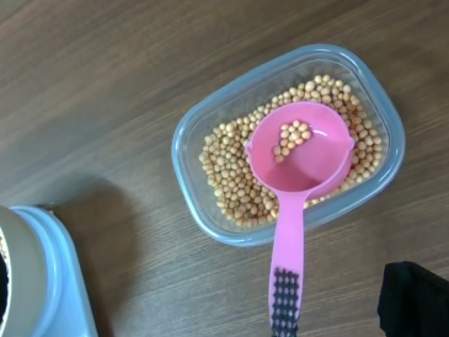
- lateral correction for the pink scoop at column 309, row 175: right
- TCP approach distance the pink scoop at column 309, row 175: 19.4 cm
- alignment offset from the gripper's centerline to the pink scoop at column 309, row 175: 8.2 cm to the right; 8.5 cm down
